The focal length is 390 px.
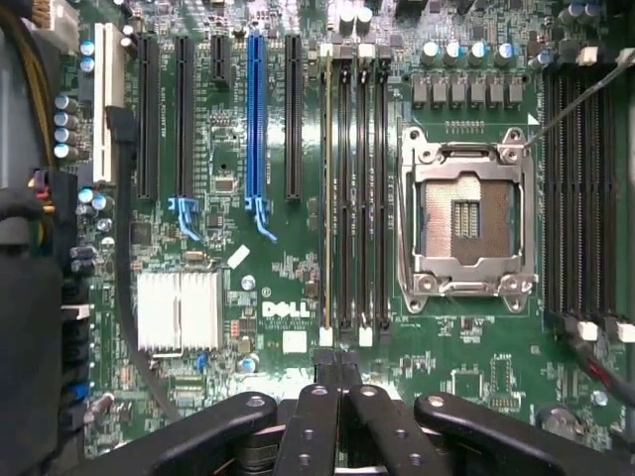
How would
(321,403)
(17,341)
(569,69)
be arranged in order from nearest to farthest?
1. (321,403)
2. (17,341)
3. (569,69)

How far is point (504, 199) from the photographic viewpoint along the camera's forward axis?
0.214 m

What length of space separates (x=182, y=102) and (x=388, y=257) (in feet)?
0.469

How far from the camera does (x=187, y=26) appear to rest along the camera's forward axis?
221mm

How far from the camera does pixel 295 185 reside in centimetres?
21.4

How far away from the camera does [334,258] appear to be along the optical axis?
215 mm

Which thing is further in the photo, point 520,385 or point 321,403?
point 520,385

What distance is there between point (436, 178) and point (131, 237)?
0.565 ft

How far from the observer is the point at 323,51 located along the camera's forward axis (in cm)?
20.2

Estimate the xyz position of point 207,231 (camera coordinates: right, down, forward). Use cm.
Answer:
(-6.1, -0.6, 22.0)

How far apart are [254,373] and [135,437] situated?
0.078 m

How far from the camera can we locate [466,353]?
8.53 inches

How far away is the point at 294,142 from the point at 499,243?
126mm

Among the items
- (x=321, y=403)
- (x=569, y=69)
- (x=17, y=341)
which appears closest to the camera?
(x=321, y=403)

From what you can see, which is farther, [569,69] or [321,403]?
[569,69]

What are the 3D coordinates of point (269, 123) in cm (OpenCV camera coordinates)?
(-2.6, -6.7, 22.0)

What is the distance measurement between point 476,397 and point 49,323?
22.6cm

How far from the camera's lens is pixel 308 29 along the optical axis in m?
0.220

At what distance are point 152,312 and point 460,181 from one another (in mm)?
183

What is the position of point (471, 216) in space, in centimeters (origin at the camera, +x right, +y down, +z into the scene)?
(8.6, -1.5, 21.5)

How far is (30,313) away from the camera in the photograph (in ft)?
0.576

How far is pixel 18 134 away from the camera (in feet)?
0.661

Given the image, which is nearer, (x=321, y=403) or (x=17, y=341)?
(x=321, y=403)
